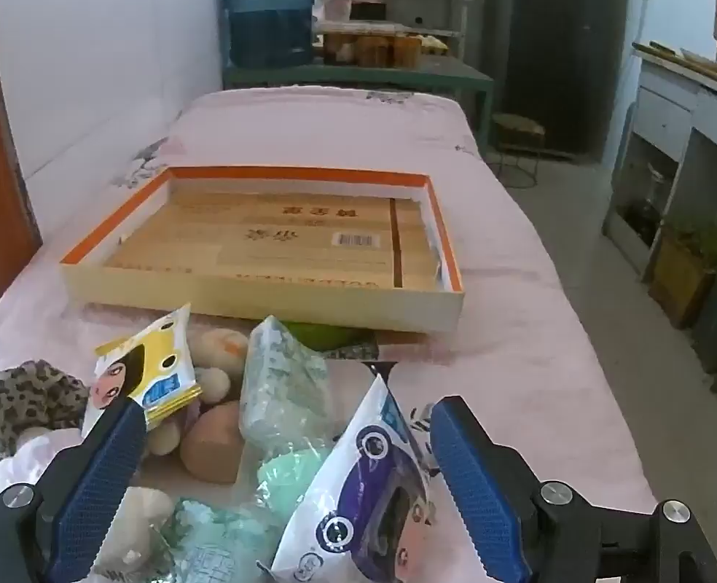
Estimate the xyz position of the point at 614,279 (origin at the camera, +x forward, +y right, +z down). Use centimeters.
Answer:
(138.1, 89.3, -3.6)

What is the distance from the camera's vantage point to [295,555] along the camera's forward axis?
0.14 metres

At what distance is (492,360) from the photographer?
0.31 meters

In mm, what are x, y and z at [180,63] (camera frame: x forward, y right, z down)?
(816, -365, -489)

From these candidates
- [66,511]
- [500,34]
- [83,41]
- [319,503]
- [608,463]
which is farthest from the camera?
[500,34]

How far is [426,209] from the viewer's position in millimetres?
450

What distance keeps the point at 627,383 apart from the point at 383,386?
1080mm

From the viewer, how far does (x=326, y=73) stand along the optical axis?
3.898 feet

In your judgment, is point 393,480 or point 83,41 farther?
point 83,41

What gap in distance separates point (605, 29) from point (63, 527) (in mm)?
2695

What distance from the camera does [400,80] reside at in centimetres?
119.7

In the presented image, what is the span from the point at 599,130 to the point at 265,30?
1968 mm

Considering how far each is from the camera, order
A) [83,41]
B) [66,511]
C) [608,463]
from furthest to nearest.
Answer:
[83,41]
[608,463]
[66,511]

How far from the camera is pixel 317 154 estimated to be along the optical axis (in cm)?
59.9

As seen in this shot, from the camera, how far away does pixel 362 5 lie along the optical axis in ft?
6.34

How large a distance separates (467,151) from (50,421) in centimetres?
64.3

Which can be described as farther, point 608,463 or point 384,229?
point 384,229

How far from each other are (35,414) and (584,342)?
388mm

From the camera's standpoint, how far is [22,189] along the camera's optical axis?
1.201 feet

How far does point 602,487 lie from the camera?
0.23m

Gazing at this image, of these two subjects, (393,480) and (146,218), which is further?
(146,218)

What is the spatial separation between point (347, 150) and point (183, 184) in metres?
0.24

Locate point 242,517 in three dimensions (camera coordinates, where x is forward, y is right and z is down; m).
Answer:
(0.183, -0.050, 0.104)
